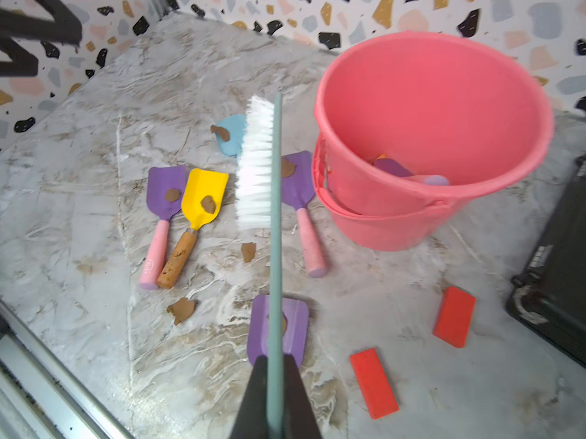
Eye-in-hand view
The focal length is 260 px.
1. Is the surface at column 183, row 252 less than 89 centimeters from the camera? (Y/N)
Y.
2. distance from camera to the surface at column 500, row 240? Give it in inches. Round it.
About 15 inches.
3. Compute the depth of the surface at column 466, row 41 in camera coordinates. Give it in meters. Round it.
About 0.30 meters.
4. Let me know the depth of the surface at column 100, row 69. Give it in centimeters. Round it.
About 68 centimeters.
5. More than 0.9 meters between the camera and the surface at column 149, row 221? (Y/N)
N.
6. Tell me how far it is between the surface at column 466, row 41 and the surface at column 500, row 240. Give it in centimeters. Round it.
About 25 centimeters.
